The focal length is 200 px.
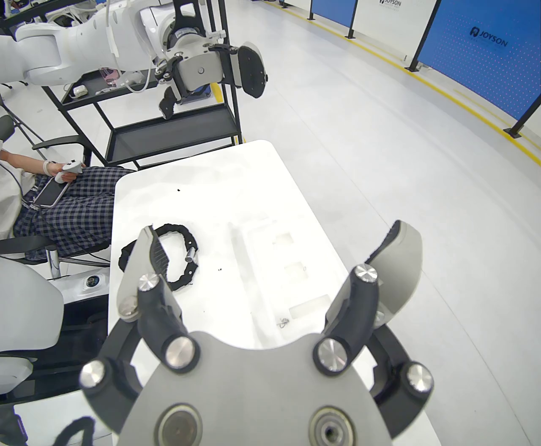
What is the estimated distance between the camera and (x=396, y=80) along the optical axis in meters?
2.275

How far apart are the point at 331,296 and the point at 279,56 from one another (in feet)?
10.835

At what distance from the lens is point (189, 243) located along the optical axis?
1.827ft

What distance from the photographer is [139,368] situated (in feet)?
1.359

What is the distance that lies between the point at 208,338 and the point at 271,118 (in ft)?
6.899

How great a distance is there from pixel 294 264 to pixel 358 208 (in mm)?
1000

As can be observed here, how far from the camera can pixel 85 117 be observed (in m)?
2.136

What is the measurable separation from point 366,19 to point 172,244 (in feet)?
12.448

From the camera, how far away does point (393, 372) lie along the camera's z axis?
71 millimetres

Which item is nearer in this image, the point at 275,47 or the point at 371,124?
the point at 371,124

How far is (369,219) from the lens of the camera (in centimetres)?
128.3

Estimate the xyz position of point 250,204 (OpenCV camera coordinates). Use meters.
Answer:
(-0.057, -0.031, 0.636)

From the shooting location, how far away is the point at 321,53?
277.4 cm

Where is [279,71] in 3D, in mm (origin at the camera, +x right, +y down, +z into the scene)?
(142, -1798, 2491)

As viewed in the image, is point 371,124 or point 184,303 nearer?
point 184,303

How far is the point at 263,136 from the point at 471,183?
1649mm

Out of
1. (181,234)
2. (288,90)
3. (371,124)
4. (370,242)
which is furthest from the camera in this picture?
(288,90)

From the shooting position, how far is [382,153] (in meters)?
1.608

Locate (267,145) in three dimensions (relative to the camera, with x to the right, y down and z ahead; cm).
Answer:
(-0.4, -27.3, 79.4)

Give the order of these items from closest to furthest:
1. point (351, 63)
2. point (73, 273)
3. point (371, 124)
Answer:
point (73, 273)
point (371, 124)
point (351, 63)

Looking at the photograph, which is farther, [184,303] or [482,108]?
[482,108]

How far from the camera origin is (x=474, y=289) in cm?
101.3

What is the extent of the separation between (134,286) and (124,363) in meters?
0.028
